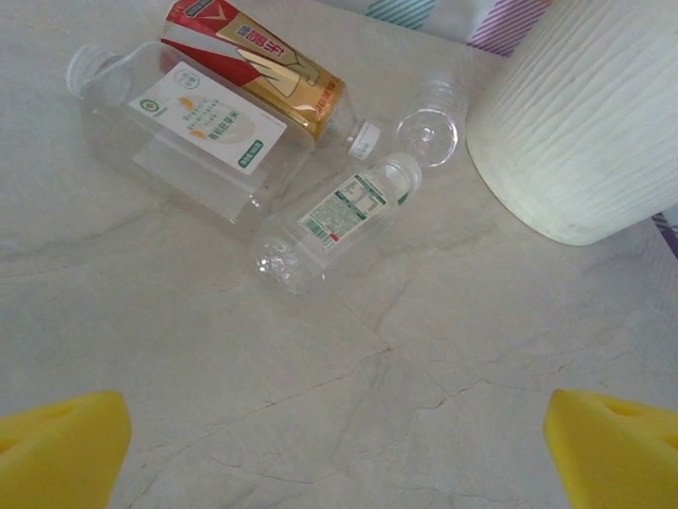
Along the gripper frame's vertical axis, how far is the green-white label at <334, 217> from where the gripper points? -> 2.2 cm down
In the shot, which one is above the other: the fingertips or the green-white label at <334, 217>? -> the green-white label at <334, 217>
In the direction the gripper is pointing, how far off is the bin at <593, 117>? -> 29.3 cm
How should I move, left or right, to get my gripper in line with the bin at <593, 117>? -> right
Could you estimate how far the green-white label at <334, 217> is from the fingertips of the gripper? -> 18.2 cm
